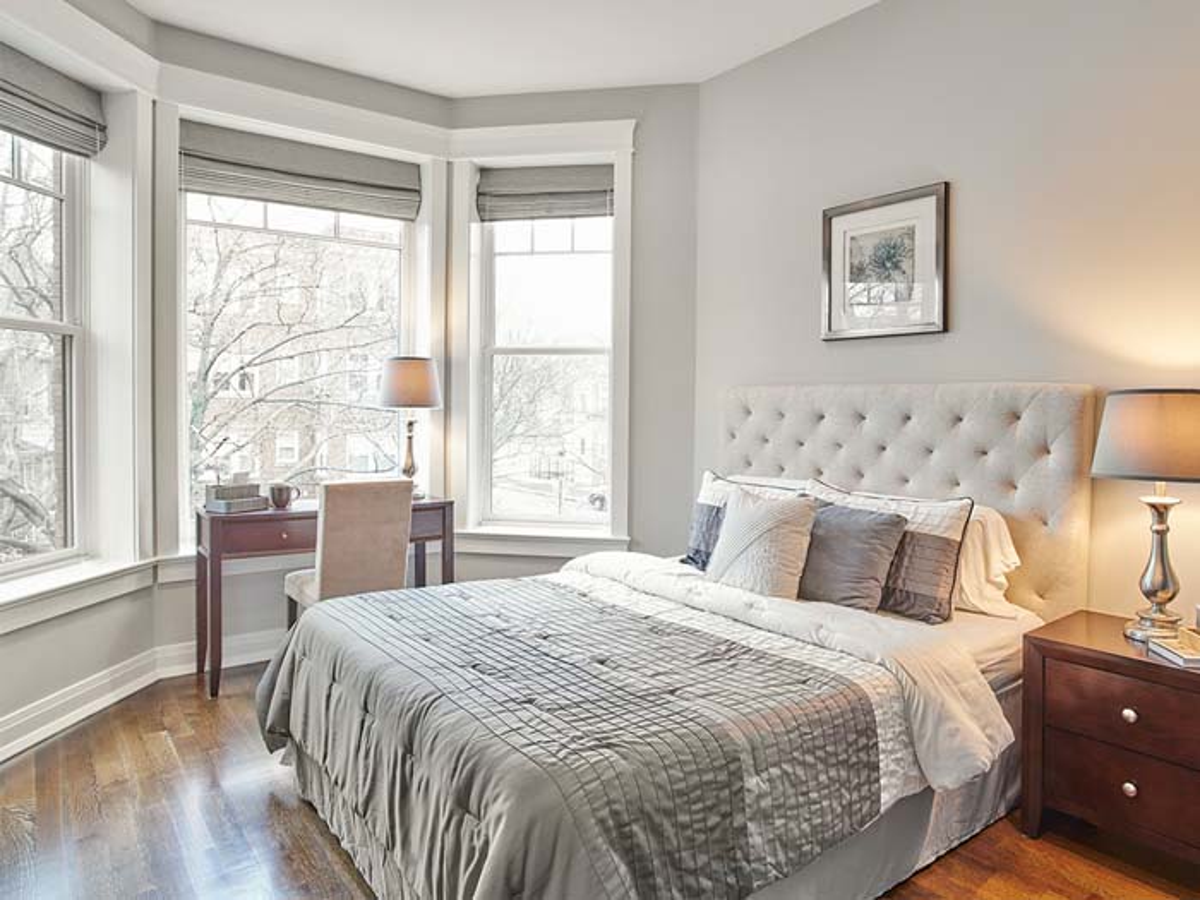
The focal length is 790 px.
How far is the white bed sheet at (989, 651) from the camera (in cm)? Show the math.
Edges: (954, 611), (1018, 680)
Actual span ~ 28.6 cm
Span in the image = sqrt((1018 - 954)**2 + (680 - 611)**2) = 94 px
Distance from the camera = focal length * actual span / span in the image = 790 * 28.6 / 94 = 240.4 cm
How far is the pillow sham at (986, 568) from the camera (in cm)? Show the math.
Edges: (993, 509), (980, 613)
Actual span ~ 34.9 cm
Span in the image = sqrt((993 - 980)**2 + (613 - 509)**2) = 105 px
Distance from the camera = focal length * actual span / span in the image = 790 * 34.9 / 105 = 262.6 cm
